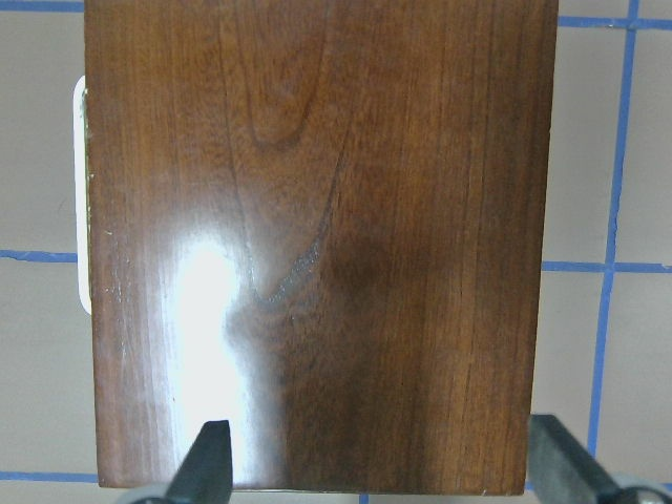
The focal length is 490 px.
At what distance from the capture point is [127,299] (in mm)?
278

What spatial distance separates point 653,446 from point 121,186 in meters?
0.583

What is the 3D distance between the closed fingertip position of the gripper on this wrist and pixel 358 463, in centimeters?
14.8

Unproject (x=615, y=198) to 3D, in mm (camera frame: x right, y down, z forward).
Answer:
(281, -56, 494)

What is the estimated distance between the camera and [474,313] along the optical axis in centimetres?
28.3

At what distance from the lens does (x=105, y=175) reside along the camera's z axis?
27.0 centimetres

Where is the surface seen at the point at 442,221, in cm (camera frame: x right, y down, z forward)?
(5.9, -1.9, 27.6)

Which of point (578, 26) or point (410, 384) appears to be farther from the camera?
point (578, 26)

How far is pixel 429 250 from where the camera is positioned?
0.278 meters

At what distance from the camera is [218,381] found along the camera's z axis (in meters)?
0.285

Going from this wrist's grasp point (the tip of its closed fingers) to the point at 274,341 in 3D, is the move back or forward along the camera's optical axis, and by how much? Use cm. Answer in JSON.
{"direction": "forward", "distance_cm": 12.2}

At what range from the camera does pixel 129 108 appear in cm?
26.7

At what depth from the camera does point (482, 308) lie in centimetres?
28.2

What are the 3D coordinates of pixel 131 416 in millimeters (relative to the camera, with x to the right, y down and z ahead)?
(-122, 96, 286)

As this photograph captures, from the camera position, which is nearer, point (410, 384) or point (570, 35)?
point (410, 384)

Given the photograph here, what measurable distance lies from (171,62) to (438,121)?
0.149m

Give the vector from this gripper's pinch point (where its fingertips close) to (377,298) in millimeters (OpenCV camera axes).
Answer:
(10, -32, 120)

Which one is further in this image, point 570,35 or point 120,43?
point 570,35

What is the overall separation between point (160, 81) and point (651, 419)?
573 mm

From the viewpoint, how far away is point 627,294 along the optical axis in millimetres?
505

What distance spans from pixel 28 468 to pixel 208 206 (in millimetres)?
435

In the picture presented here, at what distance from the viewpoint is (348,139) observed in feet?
0.886

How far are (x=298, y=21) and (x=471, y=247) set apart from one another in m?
0.157

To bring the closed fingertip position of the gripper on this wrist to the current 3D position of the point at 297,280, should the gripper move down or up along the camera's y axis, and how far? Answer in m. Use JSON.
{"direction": "up", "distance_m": 0.042}
